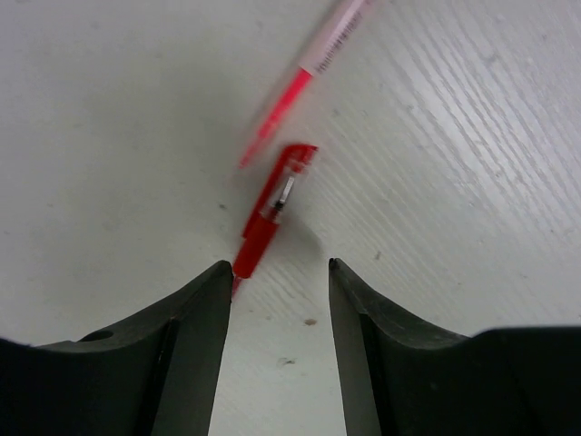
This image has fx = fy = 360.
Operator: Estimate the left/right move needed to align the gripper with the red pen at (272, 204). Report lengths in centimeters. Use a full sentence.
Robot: For the fingers to line up with the red pen at (272, 204), the hand should shift 0.3 cm to the left.
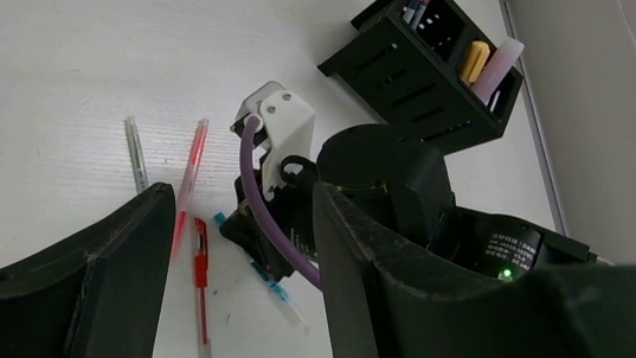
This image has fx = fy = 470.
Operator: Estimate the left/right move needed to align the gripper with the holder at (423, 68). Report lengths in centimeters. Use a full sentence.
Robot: For the fingers to line up with the holder, the hand should shift 18.0 cm to the right.
